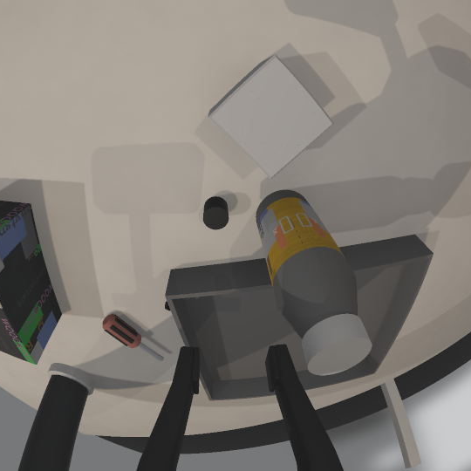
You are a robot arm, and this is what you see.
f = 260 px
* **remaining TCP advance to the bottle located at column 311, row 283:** 0.018 m
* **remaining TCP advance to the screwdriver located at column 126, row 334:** 0.108 m
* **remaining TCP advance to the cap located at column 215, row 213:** 0.098 m
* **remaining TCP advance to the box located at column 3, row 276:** 0.058 m
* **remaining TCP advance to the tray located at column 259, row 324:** 0.119 m
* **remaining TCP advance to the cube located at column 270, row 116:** 0.065 m
